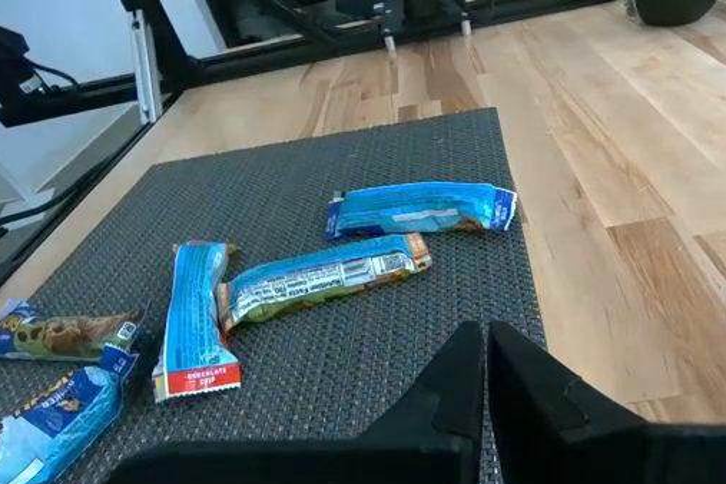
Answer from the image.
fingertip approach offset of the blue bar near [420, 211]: 8in
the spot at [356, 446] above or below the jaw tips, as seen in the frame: below
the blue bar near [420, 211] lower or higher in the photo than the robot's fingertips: higher
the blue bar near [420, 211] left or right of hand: left
